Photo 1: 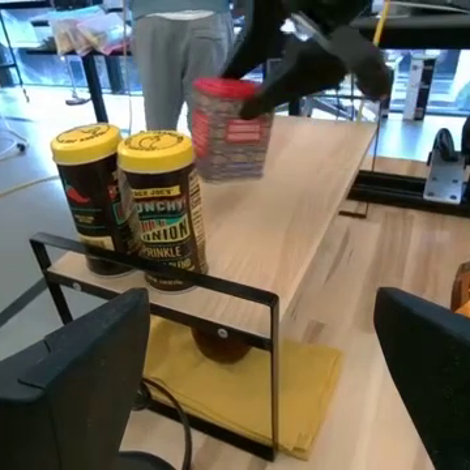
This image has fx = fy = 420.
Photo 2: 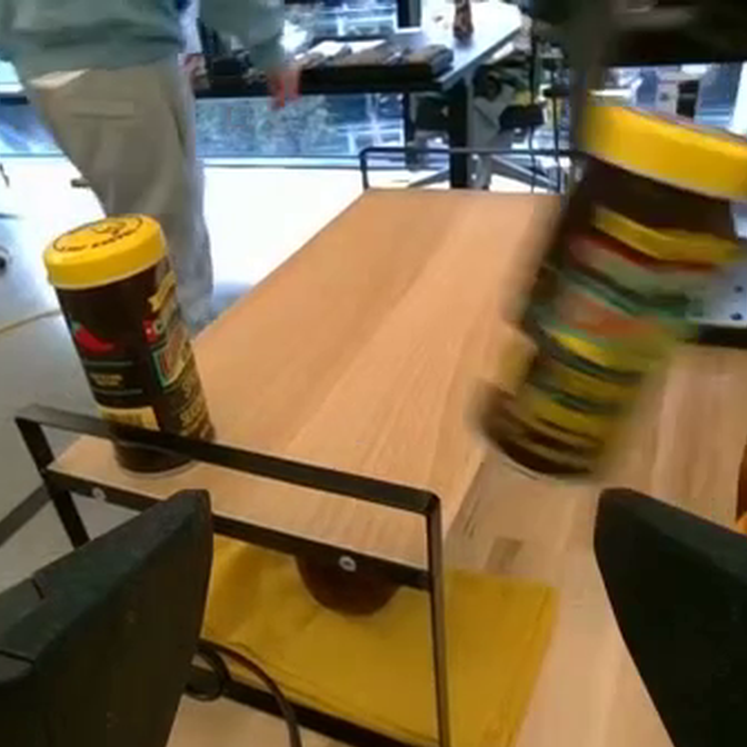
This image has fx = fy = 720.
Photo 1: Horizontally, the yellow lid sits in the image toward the left.
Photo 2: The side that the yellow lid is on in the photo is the left.
